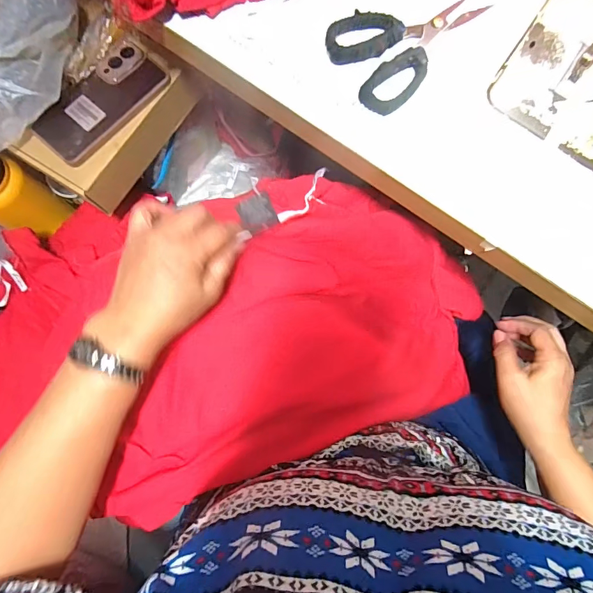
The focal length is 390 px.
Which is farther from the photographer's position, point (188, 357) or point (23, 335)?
point (23, 335)

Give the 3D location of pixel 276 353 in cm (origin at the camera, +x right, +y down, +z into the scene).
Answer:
(-1.8, 5.6, 38.7)

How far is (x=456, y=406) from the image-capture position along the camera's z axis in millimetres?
481

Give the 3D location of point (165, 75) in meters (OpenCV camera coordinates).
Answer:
(-0.160, -0.272, 0.487)

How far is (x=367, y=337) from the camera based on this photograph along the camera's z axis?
432 mm

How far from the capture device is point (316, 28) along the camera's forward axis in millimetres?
379

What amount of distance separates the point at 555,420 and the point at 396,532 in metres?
0.230

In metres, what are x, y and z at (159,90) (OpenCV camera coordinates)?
(-0.169, -0.255, 0.491)

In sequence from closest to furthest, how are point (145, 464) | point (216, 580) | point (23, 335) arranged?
point (216, 580) < point (145, 464) < point (23, 335)

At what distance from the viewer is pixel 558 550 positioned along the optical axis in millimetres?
215

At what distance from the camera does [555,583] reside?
0.669 feet

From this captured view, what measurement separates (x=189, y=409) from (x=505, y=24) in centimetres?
49.1

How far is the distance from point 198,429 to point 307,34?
393 mm

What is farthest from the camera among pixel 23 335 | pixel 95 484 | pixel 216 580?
pixel 23 335

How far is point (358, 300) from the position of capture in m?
0.447

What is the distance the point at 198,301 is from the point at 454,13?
372 mm

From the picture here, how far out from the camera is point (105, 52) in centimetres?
47.9

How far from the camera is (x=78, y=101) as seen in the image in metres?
0.471

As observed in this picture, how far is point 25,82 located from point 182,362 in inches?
13.20

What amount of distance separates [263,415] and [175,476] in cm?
9.5

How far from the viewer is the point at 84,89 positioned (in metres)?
0.489

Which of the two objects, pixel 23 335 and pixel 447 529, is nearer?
pixel 447 529
